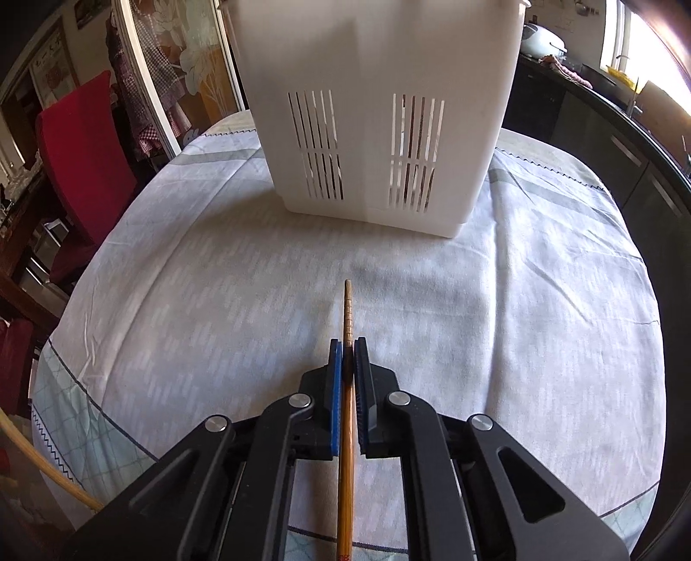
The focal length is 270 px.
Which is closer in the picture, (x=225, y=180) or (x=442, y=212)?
(x=442, y=212)

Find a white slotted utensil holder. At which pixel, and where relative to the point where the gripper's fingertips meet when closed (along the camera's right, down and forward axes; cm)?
(375, 129), offset (1.5, -11.4, -1.3)

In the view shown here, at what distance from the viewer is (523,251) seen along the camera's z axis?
16.0 cm

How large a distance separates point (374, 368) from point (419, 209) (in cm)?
10.2

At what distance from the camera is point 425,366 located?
0.419 feet

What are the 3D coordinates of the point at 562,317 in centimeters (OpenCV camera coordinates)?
(14.4, 2.2, 13.1)

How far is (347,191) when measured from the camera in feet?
0.526

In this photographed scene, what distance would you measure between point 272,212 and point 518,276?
186mm

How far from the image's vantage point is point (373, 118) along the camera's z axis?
0.362 ft

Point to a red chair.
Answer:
(86, 142)

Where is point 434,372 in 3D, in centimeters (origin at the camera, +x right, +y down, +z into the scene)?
(4.6, 4.5, 12.6)

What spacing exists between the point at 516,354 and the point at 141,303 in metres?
0.259

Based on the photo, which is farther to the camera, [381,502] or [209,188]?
[209,188]

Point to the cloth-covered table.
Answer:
[194, 267]

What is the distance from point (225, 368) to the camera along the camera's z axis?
0.135m

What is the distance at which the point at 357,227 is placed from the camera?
0.591 feet

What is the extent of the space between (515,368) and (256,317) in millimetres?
152

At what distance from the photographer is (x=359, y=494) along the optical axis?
0.096m

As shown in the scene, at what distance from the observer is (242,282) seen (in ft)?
0.539

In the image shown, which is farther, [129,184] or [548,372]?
[129,184]
